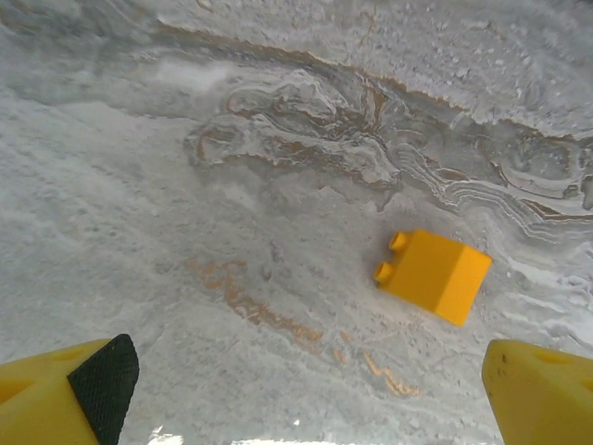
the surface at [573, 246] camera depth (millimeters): 186
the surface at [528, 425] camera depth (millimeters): 75
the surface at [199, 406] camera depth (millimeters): 163
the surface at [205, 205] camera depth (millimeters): 172
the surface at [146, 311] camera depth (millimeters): 165
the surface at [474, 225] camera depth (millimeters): 182
